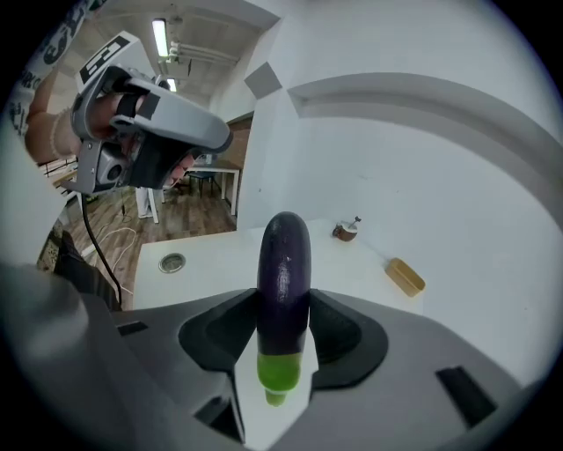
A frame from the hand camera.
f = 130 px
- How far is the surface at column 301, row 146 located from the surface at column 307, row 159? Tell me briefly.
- 0.126m
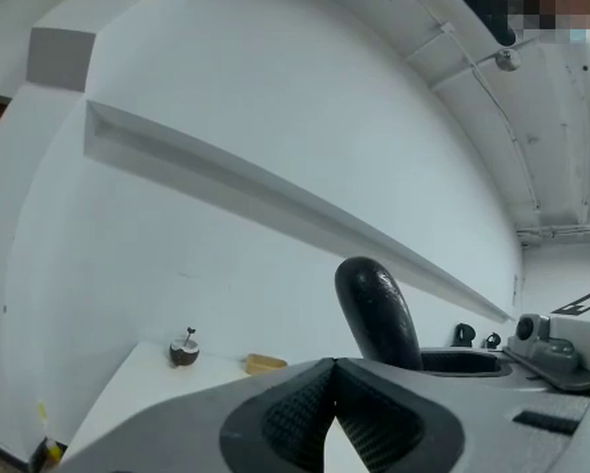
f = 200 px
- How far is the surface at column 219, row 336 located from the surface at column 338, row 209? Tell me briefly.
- 0.734m
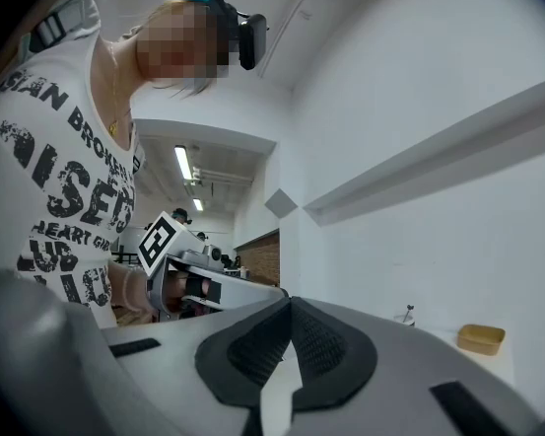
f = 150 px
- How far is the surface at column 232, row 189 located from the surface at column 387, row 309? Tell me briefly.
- 4.839m
